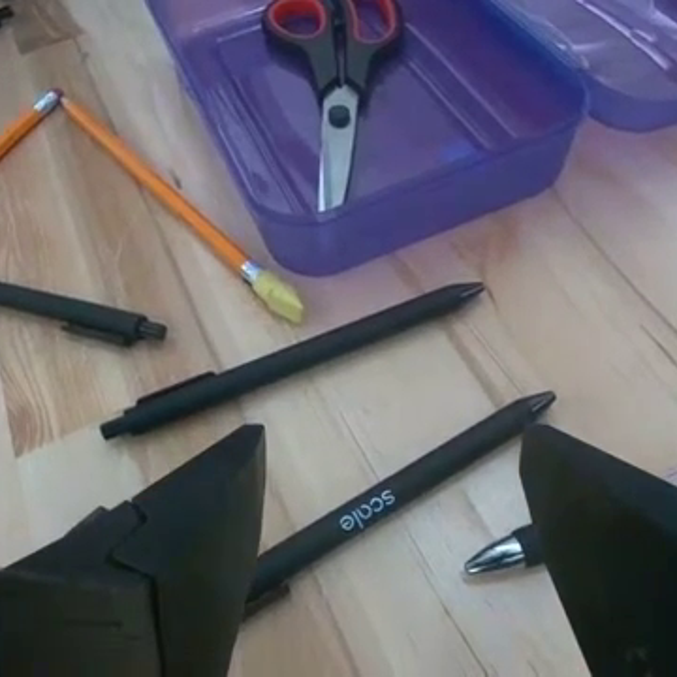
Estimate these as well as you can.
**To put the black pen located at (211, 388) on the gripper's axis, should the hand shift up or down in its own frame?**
Down

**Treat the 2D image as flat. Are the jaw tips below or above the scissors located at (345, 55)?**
Below

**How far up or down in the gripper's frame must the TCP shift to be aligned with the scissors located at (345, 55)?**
Up by 3.3in

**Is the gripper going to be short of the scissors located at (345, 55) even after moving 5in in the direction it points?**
Yes

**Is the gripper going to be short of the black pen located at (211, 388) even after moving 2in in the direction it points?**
Yes

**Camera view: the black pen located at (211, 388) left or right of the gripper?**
Left

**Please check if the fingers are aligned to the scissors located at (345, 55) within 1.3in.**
No

